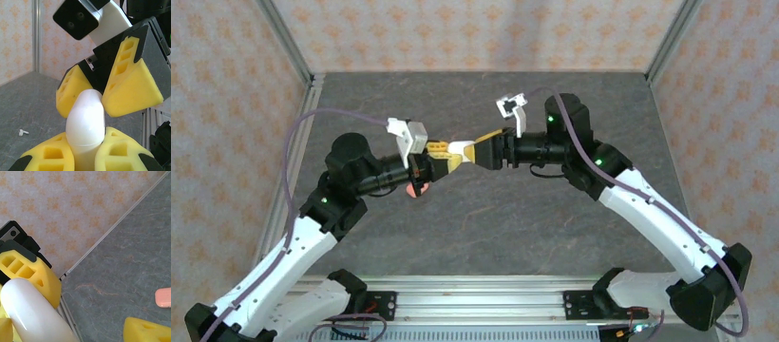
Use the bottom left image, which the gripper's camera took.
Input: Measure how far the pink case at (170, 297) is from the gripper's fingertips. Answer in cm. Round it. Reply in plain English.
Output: Roughly 37 centimetres.
